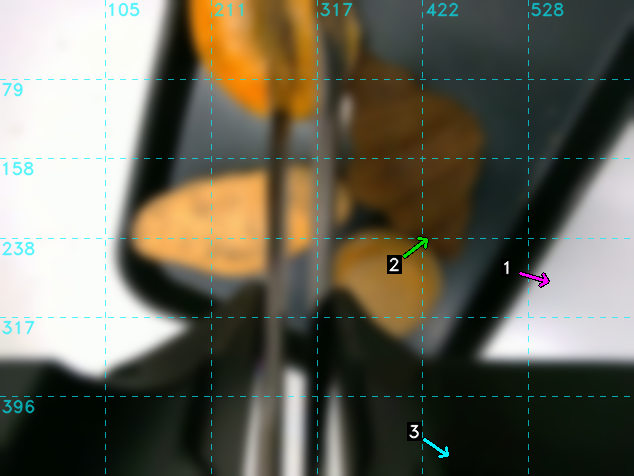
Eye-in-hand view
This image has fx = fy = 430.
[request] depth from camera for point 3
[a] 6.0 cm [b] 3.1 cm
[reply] [b]
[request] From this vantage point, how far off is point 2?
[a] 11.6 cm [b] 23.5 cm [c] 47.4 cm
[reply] [b]
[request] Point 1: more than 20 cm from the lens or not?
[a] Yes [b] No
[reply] [a]
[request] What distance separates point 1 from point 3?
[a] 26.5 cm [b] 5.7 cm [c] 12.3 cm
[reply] [a]
